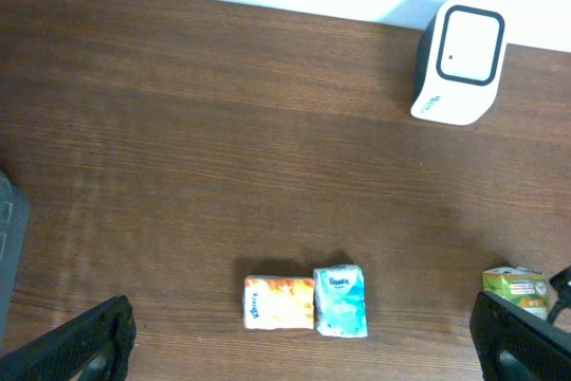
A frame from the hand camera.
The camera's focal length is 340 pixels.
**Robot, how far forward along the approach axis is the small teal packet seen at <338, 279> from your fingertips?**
0.221m along the approach axis.

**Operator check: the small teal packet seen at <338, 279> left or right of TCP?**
Hmm, right.

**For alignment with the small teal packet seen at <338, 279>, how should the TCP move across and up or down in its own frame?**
You'd move 0.035m to the right and 0.177m down.

